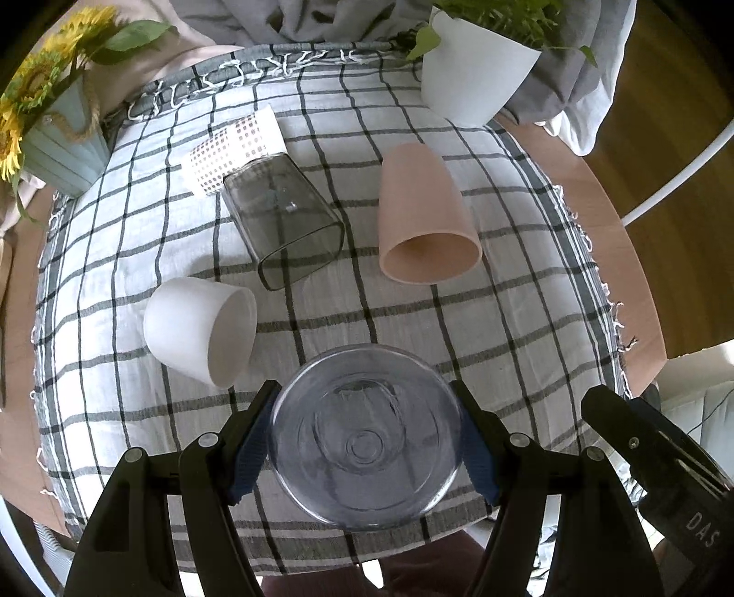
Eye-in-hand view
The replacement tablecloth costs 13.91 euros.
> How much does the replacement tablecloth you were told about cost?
The replacement tablecloth costs 13.91 euros.
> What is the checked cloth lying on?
A brown table.
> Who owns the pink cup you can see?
I can't tell from the photo.
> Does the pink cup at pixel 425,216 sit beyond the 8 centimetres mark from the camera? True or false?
True
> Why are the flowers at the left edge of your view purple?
The flowers at the left edge are actually yellow, not purple.
